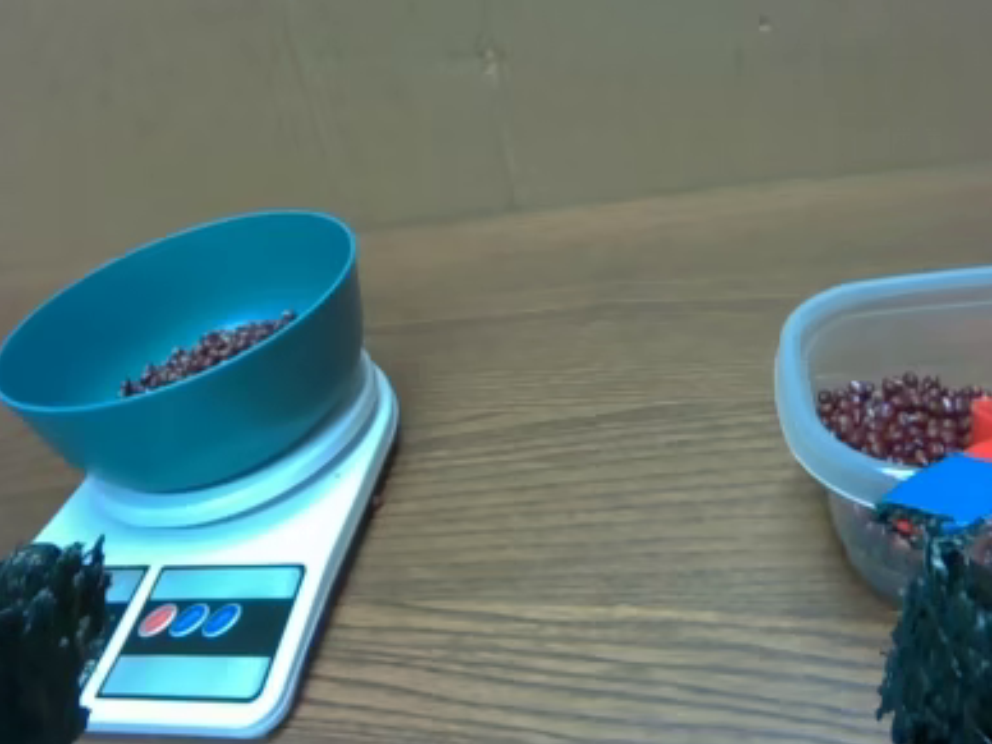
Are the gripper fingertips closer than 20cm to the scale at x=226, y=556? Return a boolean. false
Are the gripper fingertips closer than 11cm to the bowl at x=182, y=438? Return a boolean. false
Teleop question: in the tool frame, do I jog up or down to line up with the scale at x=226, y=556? down
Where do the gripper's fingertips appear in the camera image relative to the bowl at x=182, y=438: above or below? below
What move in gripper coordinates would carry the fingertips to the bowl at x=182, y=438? 12.9cm left, 11.8cm down, 19.8cm forward
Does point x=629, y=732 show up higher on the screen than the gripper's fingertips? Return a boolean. false
